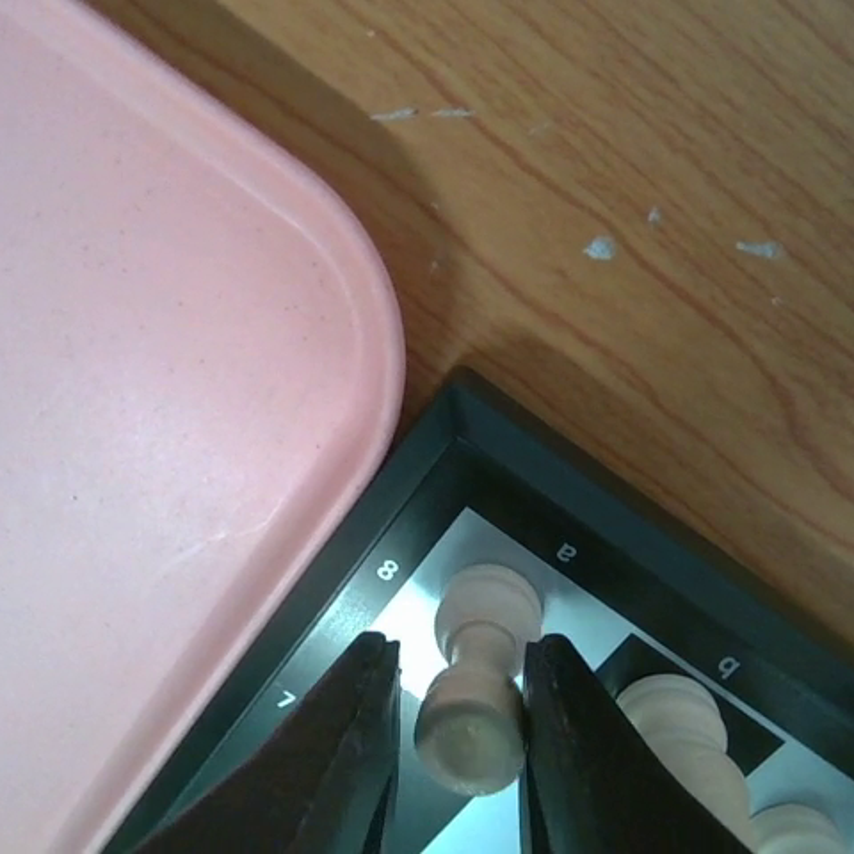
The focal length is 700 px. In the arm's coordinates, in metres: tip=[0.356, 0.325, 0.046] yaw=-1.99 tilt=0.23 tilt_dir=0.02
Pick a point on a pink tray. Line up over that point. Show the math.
Pink tray: pixel (148, 354)
Where the gripper would land: (467, 672)
Gap right in the picture ≈ -0.058 m
Gap up in the picture ≈ 0.039 m
Picture right, in the arm's axes = (cos(yaw), sin(yaw)) = (cos(-1.99), sin(-1.99)) = (-0.407, -0.913)
Picture up, in the arm's axes = (-sin(yaw), cos(yaw)) = (0.913, -0.407)
Move = gap right × picture right + gap up × picture up = -0.058 × (-0.407, -0.913) + 0.039 × (0.913, -0.407) = (0.059, 0.037) m
New position = tip + move = (0.356, 0.325) + (0.059, 0.037) = (0.415, 0.362) m
Length of the move = √(0.059² + 0.037²) = 0.070 m
Lined up to begin with (within 0.02 m)? 0.070 ≥ 0.02, so no
